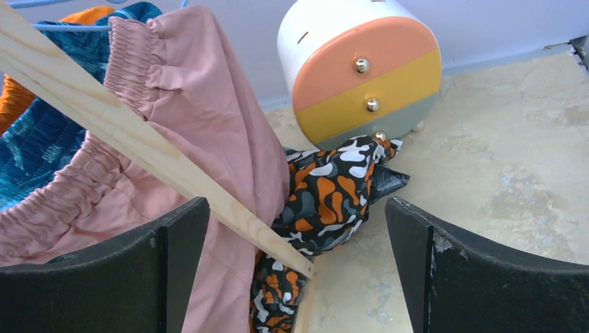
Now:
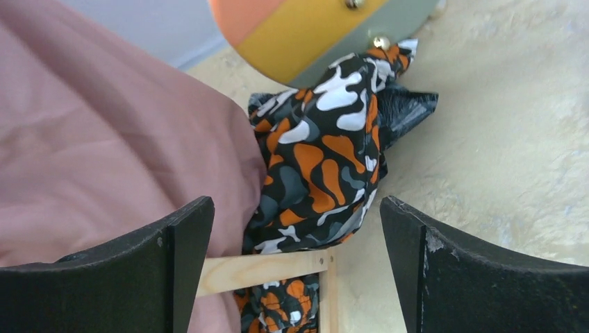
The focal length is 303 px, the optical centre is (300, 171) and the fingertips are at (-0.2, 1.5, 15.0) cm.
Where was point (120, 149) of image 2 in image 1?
[246, 142]
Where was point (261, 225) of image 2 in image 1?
[279, 227]
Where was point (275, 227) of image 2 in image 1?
[289, 230]
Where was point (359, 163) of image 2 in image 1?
[356, 198]
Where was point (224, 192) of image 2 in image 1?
[274, 190]
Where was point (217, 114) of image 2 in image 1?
[277, 144]
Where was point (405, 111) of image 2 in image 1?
[387, 180]
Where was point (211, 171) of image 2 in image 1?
[271, 175]
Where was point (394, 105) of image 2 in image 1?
[381, 175]
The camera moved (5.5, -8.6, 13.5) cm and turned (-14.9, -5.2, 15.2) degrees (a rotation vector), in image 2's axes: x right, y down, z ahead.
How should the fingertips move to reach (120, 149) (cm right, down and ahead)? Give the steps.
Same point in image 1: (246, 142)
Lens distortion: small
With the camera's turn undone = (246, 142) rotated by (14.9, 5.2, -15.2) degrees = (255, 73)
Shift in x = 255 - 120 = 135 px
Pixels from centre = 255 - 300 = -45 px
Depth = (focal length · move right - pixels from centre · move ahead) / shift = (303 · 5.5 - (-45) · 13.5) / 135 = (1666.5 - (-607.5)) / 135 = 2274 / 135 = 16.8 cm
Right of the camera = (x - centre x) · depth / focal length = (120 - 300) · 16.8 / 303 = -10.0 cm
Down from the camera = (y - centre y) · depth / focal length = (149 - 171) · 16.8 / 303 = -1.2 cm
Offset = (right, down, depth) - fingertips = (-10.0, -1.2, 16.8) - (-0.2, 1.5, 15.0) = (-9.8, -2.7, 1.8) cm
Between the fingers? no
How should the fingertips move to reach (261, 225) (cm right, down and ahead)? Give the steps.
Same point in image 1: (279, 227)
Lens distortion: small
With the camera's turn undone = (279, 227) rotated by (14.9, 5.2, -15.2) degrees = (311, 148)
Shift in y = 148 - 225 = -77 px
Pixels from centre = 148 - 171 = -23 px
Depth = (focal length · move down - pixels from centre · move ahead) / shift = (303 · (-8.6) - (-23) · 13.5) / (-77) = (-2605.8 - (-310.5)) / (-77) = -2295.3 / (-77) = 29.8 cm
Right of the camera = (x - centre x) · depth / focal length = (261 - 300) · 29.8 / 303 = -3.8 cm
Down from the camera = (y - centre y) · depth / focal length = (225 - 171) · 29.8 / 303 = 5.3 cm
Offset = (right, down, depth) - fingertips = (-3.8, 5.3, 29.8) - (-0.2, 1.5, 15.0) = (-3.6, 3.8, 14.8) cm
Between the fingers? no
